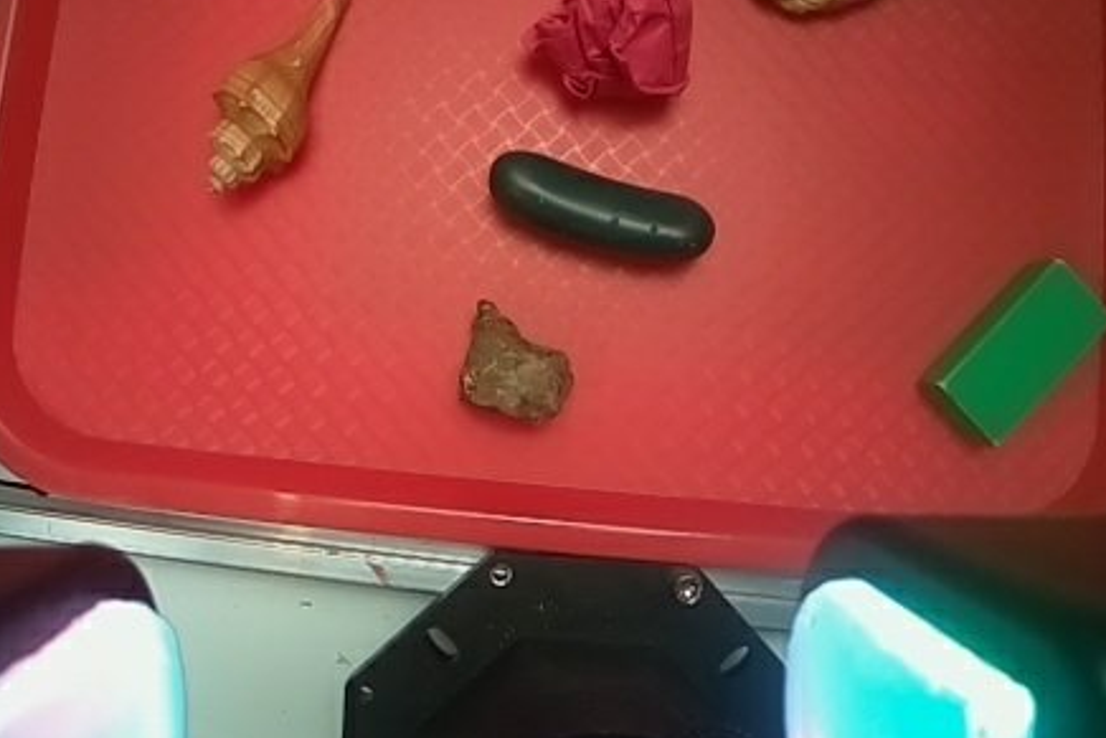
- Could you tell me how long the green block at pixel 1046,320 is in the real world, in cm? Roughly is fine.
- Around 6 cm long.
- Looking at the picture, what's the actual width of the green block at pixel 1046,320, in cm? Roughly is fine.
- It's about 3 cm across.
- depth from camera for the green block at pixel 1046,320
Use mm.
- About 269 mm from the camera.
